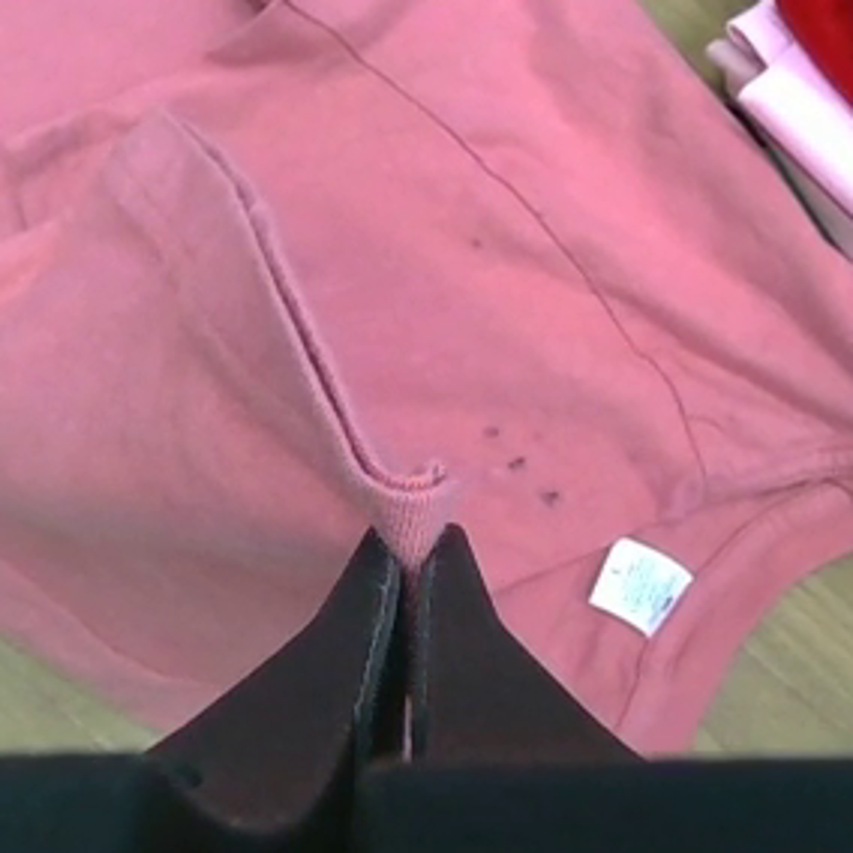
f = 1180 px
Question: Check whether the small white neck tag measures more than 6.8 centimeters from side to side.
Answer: Nope.

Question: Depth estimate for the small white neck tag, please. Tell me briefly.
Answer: About 38.7 centimeters.

